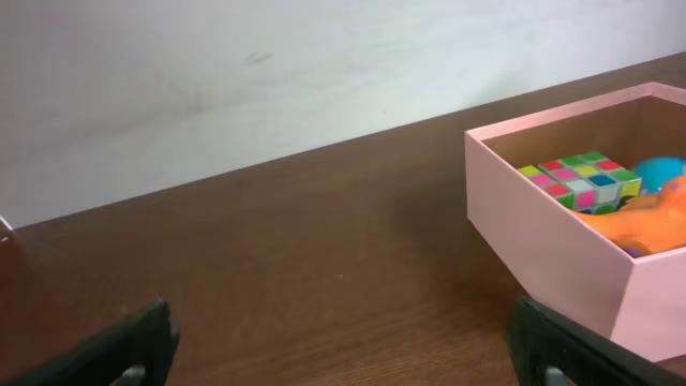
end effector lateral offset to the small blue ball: Right 26.3 centimetres
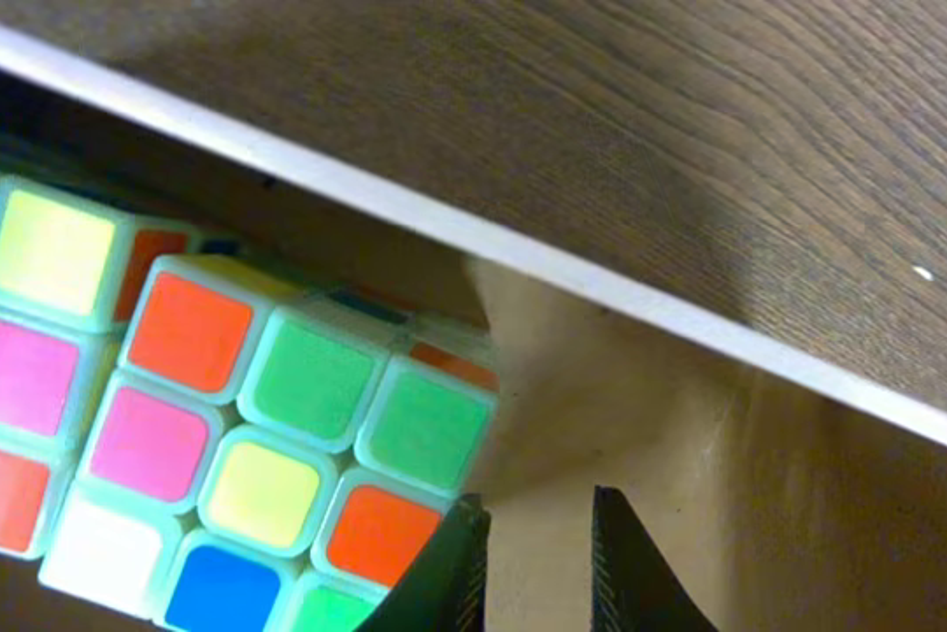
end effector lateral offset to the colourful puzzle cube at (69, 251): Left 8.4 centimetres
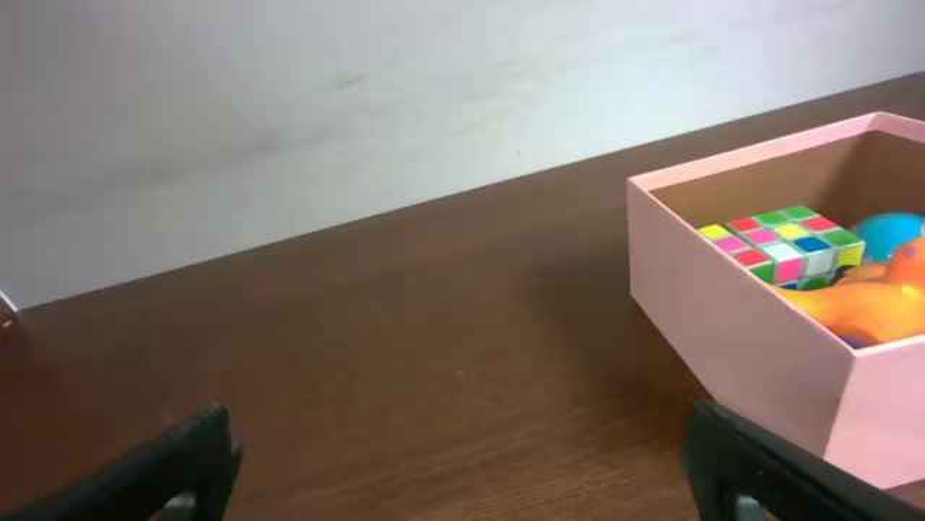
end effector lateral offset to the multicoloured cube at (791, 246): Right 20.8 centimetres
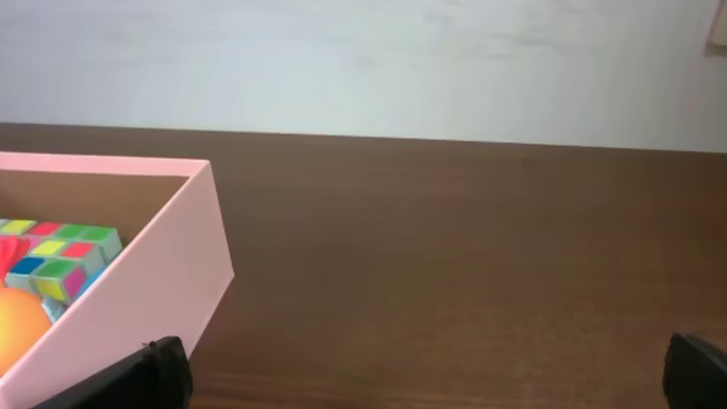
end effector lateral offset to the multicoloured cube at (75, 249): Left 22.3 centimetres
